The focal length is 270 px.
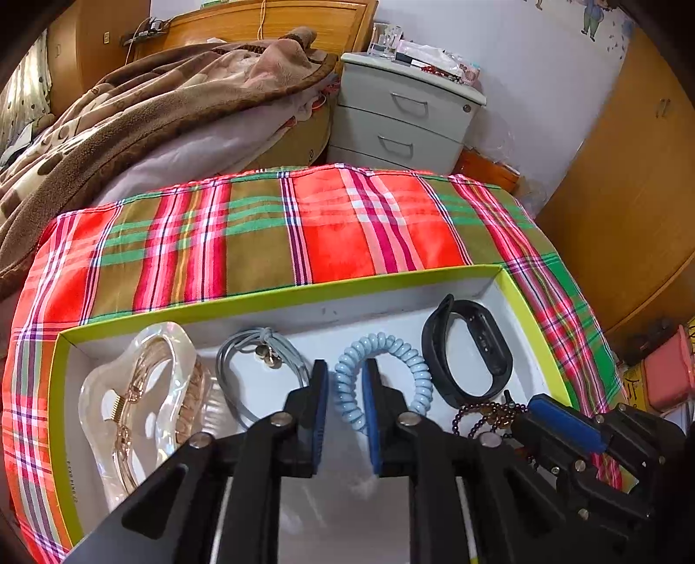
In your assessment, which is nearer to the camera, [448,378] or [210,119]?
[448,378]

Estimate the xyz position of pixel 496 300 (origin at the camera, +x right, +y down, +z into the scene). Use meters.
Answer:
(0.106, 0.001, 0.164)

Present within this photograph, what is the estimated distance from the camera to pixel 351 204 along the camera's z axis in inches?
7.71

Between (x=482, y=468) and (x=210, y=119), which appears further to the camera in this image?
(x=210, y=119)

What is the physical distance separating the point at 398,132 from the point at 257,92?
1.388ft

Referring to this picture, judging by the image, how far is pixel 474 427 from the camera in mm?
124

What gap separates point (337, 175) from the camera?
0.695ft

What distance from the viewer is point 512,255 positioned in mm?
217

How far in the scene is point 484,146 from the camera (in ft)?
2.773

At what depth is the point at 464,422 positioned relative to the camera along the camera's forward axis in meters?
0.127

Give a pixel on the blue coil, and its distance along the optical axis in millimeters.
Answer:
(347, 367), 133 millimeters

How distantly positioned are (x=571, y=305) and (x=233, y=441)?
0.965 ft

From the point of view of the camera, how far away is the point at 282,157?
559 millimetres

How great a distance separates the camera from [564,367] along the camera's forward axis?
0.519 feet

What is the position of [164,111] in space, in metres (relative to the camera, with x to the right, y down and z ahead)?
(-0.291, -0.305, 0.279)

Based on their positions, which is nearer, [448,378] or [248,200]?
[448,378]

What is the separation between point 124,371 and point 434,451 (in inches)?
4.78

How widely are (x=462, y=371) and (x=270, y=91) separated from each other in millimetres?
535
